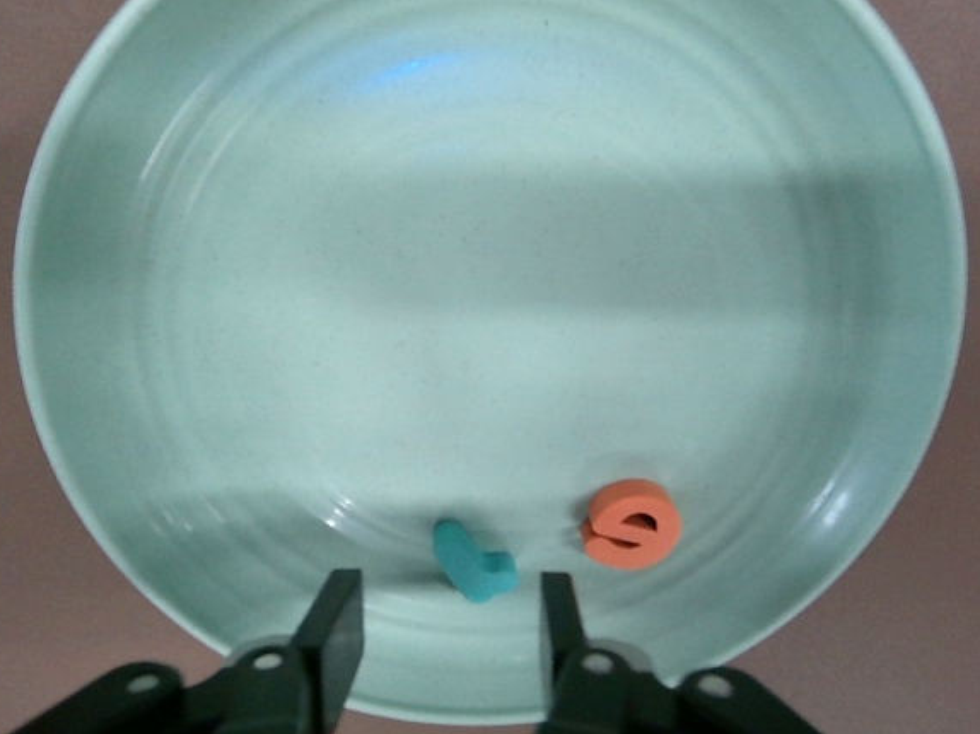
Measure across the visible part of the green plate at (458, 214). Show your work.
Actual span ≈ 19.5 cm
Edges: (17, 341), (960, 341)
Apparent span = 960 - 17 = 943 px
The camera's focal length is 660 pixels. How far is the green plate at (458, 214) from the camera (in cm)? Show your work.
Depth = focal length * actual span / apparent span = 660 * 19.5 / 943 = 13.6 cm
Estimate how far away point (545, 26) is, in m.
0.132
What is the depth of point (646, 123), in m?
0.142
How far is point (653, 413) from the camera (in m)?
0.171
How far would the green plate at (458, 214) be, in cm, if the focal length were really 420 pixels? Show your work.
Depth = focal length * actual span / apparent span = 420 * 19.5 / 943 = 8.7 cm
